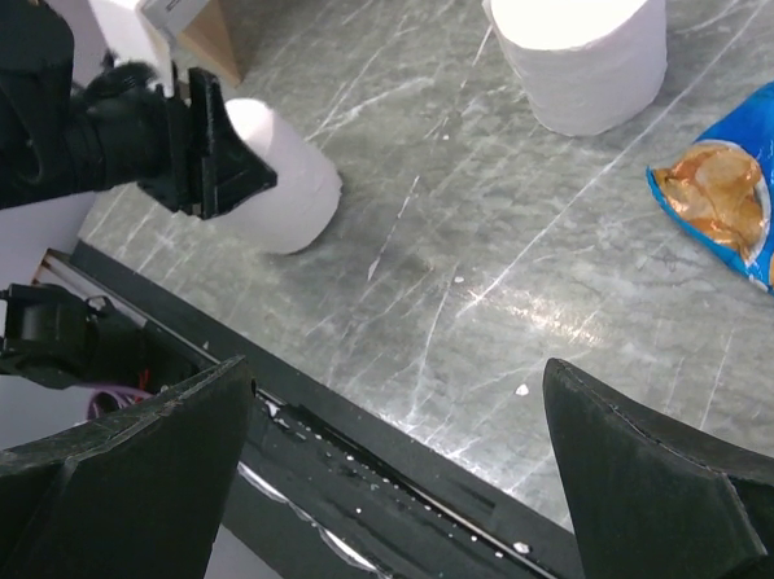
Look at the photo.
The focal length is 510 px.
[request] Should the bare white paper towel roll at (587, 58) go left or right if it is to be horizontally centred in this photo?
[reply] Left
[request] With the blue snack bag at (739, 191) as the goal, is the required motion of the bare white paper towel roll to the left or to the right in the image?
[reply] Right
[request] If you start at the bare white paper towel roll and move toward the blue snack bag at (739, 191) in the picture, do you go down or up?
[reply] Down
